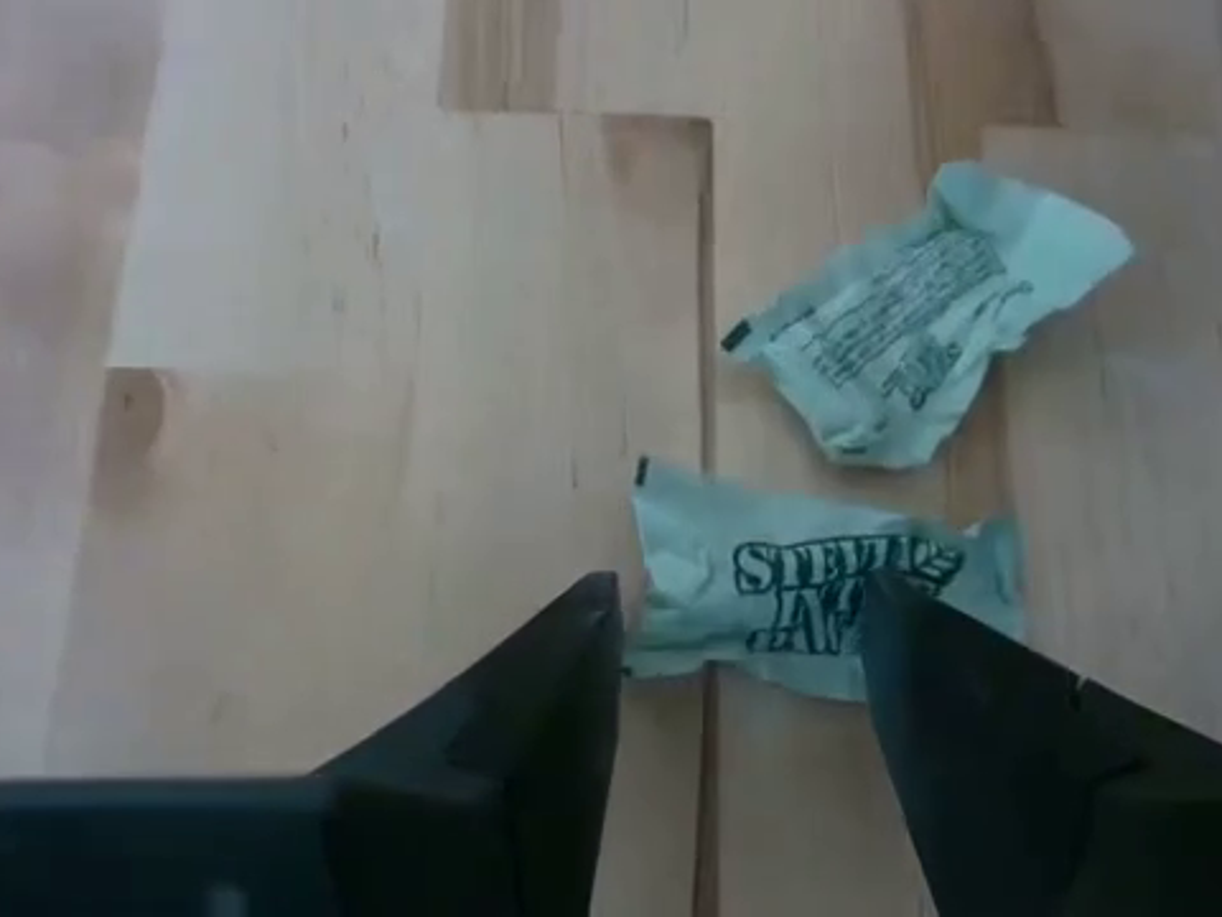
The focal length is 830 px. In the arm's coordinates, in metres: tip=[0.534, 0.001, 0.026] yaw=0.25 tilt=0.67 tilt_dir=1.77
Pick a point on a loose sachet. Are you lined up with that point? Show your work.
Loose sachet: pixel (798, 592)
Where the gripper would land if lowered vertically: (745, 610)
Offset right in the picture ≈ 0.006 m
Offset up in the picture ≈ 0.002 m
Picture right, in the arm's axes = (cos(yaw), sin(yaw)) = (cos(0.25), sin(0.25)) = (0.969, 0.247)
Picture up, in the arm's axes = (-sin(yaw), cos(yaw)) = (-0.247, 0.969)
Move = offset right × picture right + offset up × picture up = 0.006 × (0.969, 0.247) + 0.002 × (-0.247, 0.969) = (0.005, 0.003) m
New position = tip + move = (0.534, 0.001) + (0.005, 0.003) = (0.539, 0.004) m
Length of the move = √(0.005² + 0.003²) = 0.006 m
Lined up (within 0.02 m)? 0.006 < 0.02, so yes
